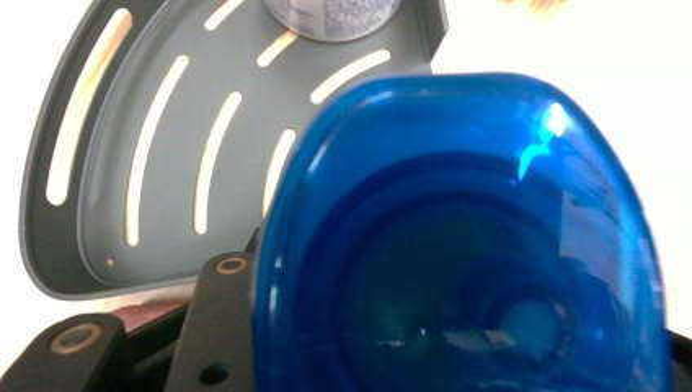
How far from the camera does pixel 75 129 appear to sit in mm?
198

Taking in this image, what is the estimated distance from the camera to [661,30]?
220 mm

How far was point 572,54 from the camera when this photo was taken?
0.219 meters

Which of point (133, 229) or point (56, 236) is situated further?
point (133, 229)

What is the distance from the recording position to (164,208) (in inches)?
8.18

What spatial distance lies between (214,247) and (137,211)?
0.166 ft

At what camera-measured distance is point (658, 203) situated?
21.2 centimetres

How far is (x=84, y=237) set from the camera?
203mm

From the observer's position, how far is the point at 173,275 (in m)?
0.204

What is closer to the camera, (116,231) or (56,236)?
(56,236)

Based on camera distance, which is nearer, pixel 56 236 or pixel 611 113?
pixel 56 236

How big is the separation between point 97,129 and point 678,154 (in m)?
0.349

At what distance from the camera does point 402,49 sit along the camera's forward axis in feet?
0.706

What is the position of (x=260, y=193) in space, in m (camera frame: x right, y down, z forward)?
(-0.051, -0.002, 0.209)

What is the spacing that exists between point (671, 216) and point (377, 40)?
207mm

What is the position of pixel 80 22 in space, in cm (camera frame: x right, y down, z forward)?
(-13.4, -8.8, 17.7)

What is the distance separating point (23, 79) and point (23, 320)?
14.4 cm

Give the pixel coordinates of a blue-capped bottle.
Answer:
(465,237)
